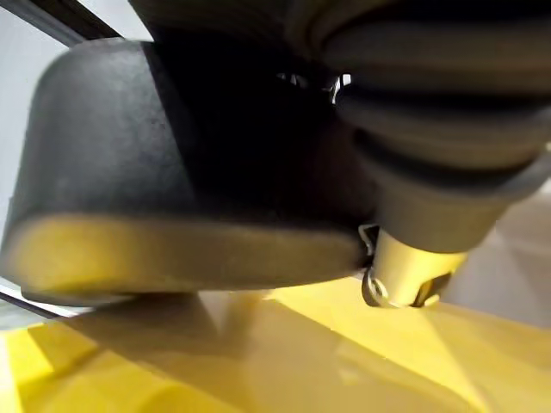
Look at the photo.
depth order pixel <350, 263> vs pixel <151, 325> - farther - pixel <151, 325>
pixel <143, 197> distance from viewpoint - 70 millimetres
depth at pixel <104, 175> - 70 millimetres
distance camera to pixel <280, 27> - 66 millimetres
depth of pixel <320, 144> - 88 millimetres
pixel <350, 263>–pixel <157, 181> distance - 68 millimetres
